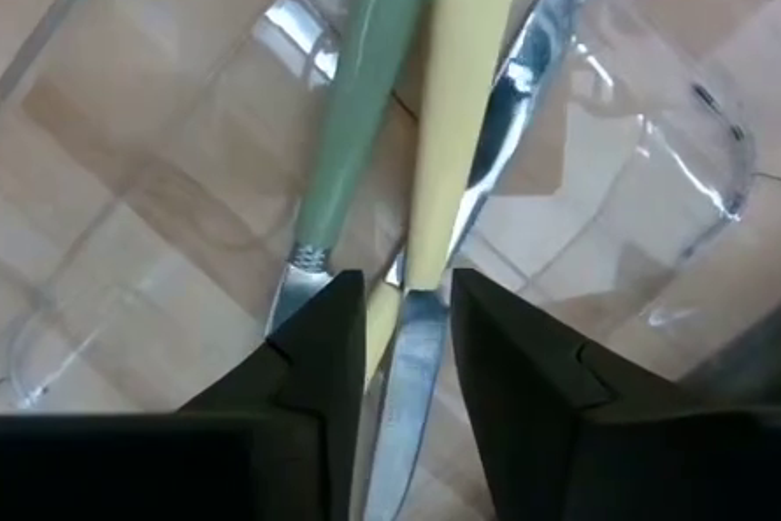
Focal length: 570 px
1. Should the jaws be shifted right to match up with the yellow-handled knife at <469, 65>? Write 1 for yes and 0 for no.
1
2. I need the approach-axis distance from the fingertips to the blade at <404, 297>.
4.2 cm
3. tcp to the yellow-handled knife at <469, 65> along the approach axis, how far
3.4 cm
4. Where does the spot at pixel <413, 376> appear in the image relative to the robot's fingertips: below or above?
below
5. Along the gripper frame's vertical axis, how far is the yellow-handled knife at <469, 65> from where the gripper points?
up by 3.9 cm
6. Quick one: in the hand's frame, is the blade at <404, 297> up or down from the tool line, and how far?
down by 2.5 cm
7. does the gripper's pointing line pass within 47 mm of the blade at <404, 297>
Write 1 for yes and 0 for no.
1
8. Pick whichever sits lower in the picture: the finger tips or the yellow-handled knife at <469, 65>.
the finger tips
